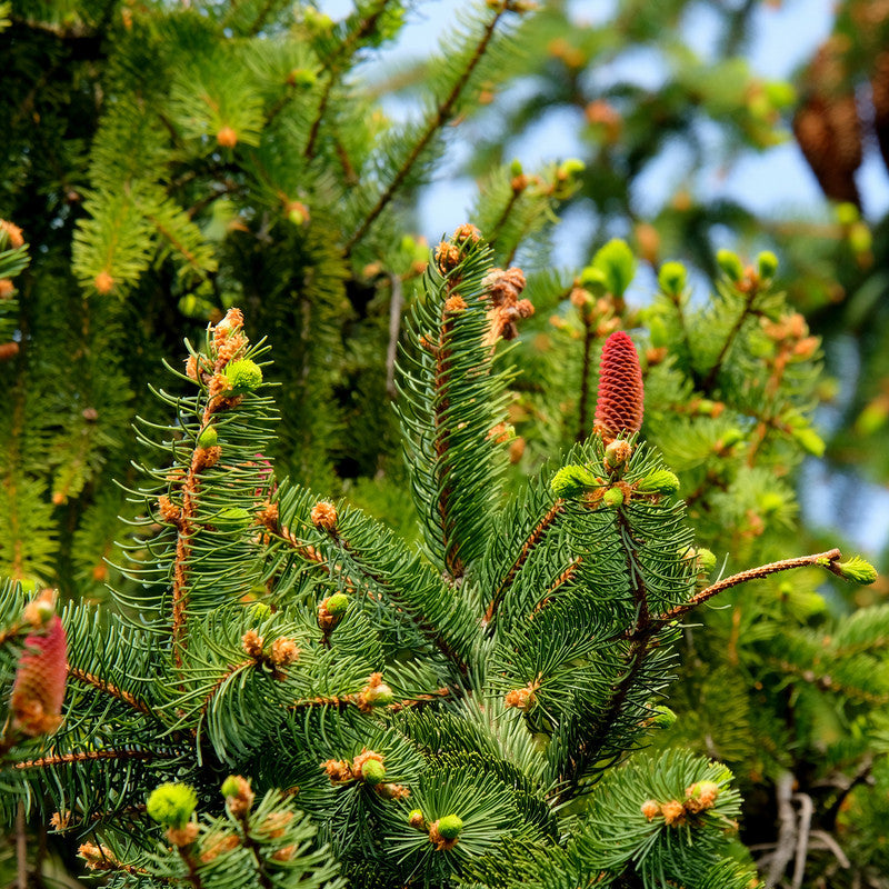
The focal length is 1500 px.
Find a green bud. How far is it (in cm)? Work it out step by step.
Position in the image: (616, 266)
Edges: (612, 239), (621, 296)
Span in pixels = √((621 - 612)² + (296 - 239)²) = 58 px
True span ≈ 2.7 cm
Depth = focal length · true span / span in pixels = 1500 · 2.7 / 58 = 69.8 cm
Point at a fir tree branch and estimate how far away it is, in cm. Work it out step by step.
Position in the image: (428, 132)
Edges: (348, 255), (503, 3)
Span in pixels = √((503 - 348)² + (255 - 3)²) = 296 px
True span ≈ 14.6 cm
Depth = focal length · true span / span in pixels = 1500 · 14.6 / 296 = 74.0 cm
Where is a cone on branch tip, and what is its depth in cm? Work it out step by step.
Position in the image: (40, 672)
Edges: (33, 737), (49, 592)
Span in pixels = √((49 - 33)² + (737 - 592)²) = 146 px
True span ≈ 4.3 cm
Depth = focal length · true span / span in pixels = 1500 · 4.3 / 146 = 44.2 cm
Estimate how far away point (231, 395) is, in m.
0.48
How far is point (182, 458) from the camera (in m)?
0.48
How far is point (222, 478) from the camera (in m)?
0.48
